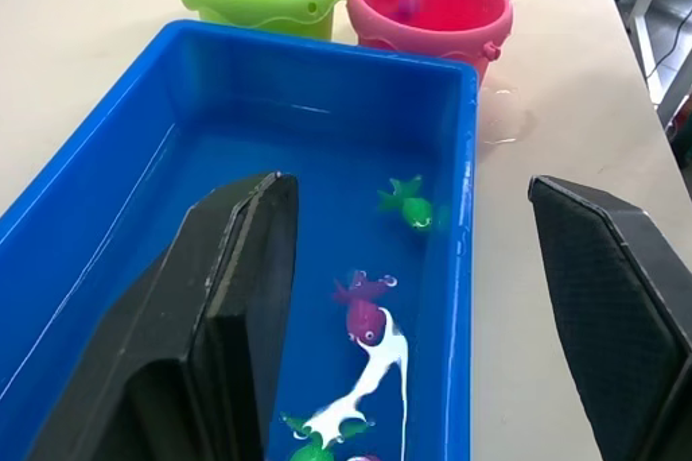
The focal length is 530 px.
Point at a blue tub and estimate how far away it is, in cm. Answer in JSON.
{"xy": [217, 105], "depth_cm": 35.2}
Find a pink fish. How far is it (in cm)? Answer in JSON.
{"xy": [366, 321], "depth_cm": 25.8}
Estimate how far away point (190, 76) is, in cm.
33.6
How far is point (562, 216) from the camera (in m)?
0.086
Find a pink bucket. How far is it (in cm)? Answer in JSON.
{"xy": [454, 14], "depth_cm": 41.5}
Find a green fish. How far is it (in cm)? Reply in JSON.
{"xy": [415, 209], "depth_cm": 30.7}
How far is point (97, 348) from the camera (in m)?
0.056
